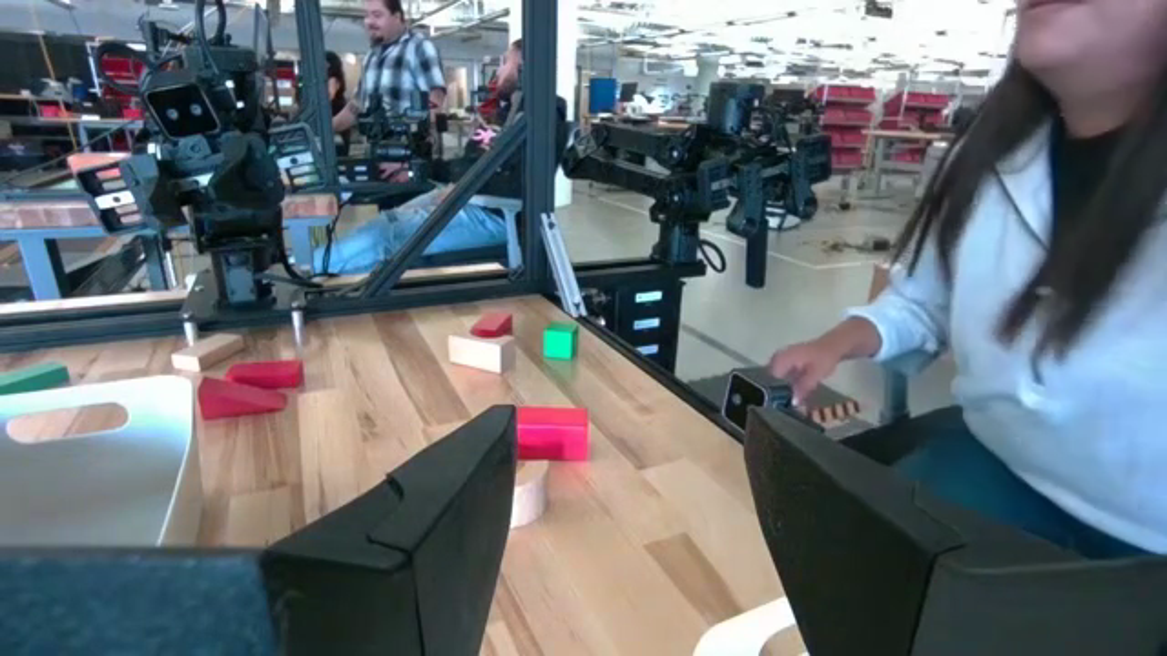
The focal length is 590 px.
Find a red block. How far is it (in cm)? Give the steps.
Pixel: (553, 427)
Edges: (553, 409), (553, 460)
Apparent span = 460 − 409 = 51 px
Actual span ≈ 3.8 cm
Distance = focal length × actual span / apparent span = 590 × 3.8 / 51 = 44.0 cm
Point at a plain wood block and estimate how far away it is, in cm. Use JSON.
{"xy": [216, 347], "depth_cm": 59.4}
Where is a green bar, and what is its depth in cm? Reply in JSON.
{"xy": [42, 376], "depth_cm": 52.9}
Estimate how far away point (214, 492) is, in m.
0.394
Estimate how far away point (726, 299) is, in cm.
315.5
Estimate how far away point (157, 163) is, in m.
0.508
